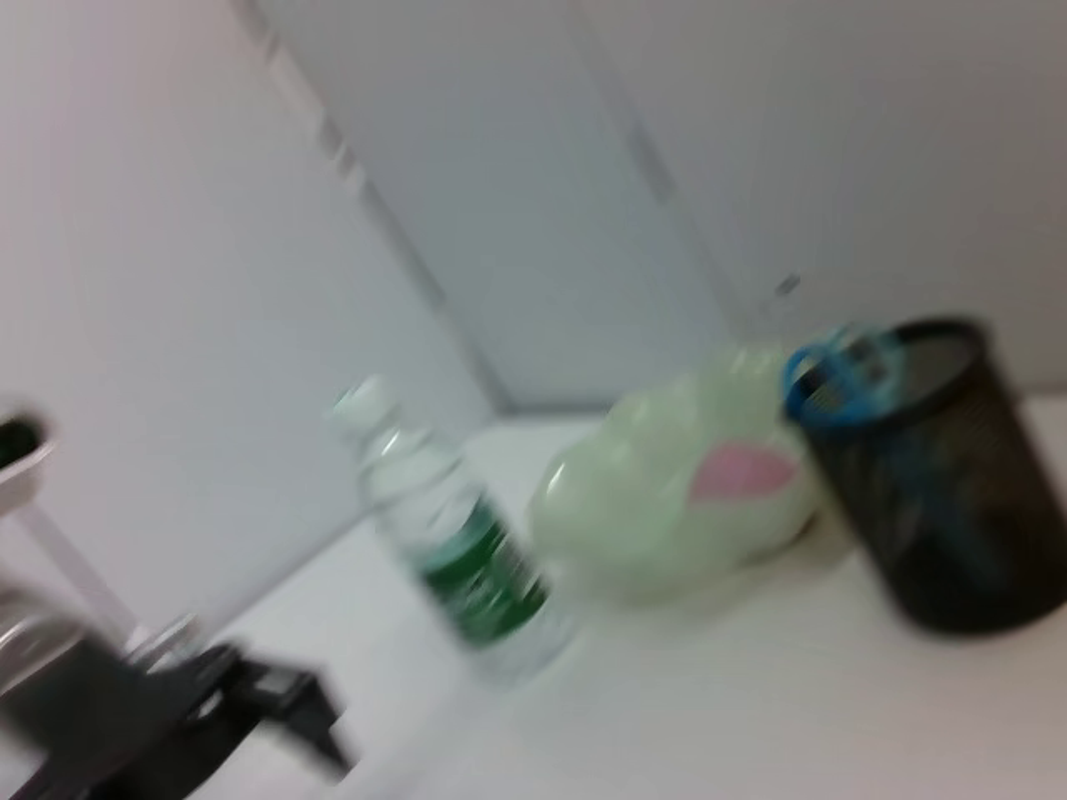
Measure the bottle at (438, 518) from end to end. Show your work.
Actual size ~ 17.8 cm
Edge pixels: (356, 387), (535, 671)
Apparent size = sqrt((535 - 356)**2 + (671 - 387)**2) = 336 px
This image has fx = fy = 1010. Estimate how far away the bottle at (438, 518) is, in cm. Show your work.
Distance from the camera = focal length * actual size / apparent size = 1010 * 17.8 / 336 = 53.5 cm
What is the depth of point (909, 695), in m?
0.383
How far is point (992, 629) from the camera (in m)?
0.386
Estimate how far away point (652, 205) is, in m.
0.654
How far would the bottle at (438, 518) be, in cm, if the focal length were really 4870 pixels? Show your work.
Distance from the camera = focal length * actual size / apparent size = 4870 * 17.8 / 336 = 258.0 cm
